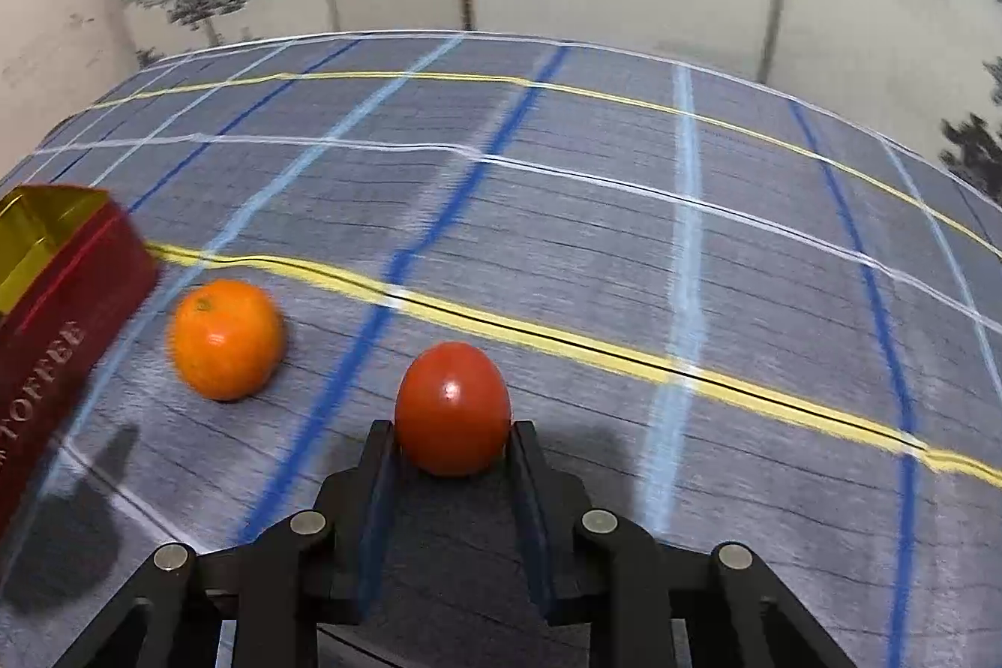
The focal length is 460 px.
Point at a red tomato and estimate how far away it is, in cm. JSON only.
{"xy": [452, 407], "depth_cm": 10.2}
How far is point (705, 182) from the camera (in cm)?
20.6
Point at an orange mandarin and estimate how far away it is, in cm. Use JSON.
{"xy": [226, 338], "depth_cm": 12.8}
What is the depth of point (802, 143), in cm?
23.6
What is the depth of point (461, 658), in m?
0.092
